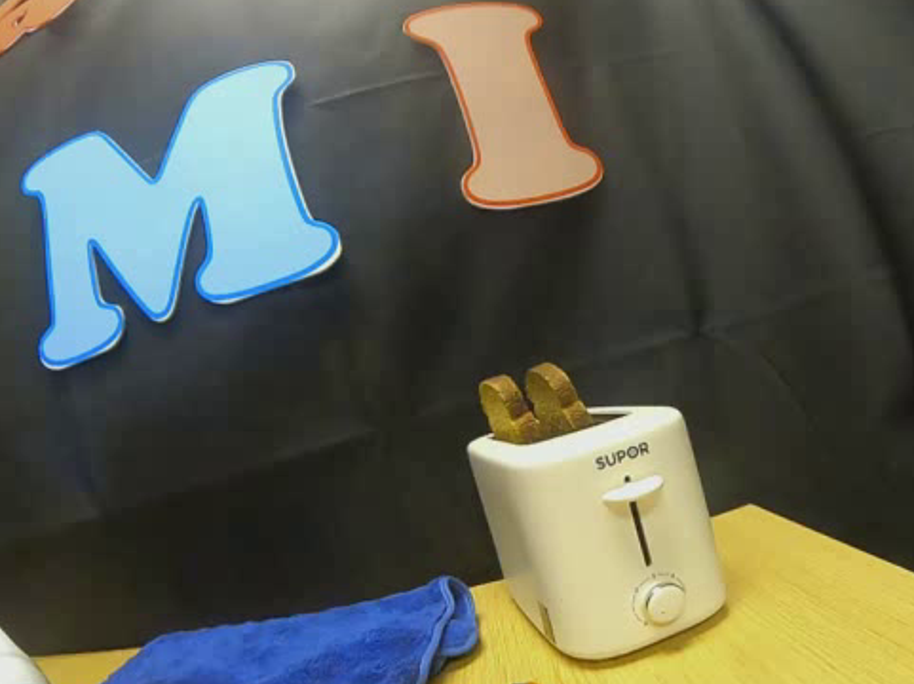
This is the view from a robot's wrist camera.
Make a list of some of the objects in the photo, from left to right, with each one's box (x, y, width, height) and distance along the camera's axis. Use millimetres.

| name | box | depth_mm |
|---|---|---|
| colorful letter | [23, 61, 317, 308] | 569 |
| colorful letter | [403, 2, 199, 207] | 611 |
| white toaster | [467, 407, 259, 252] | 353 |

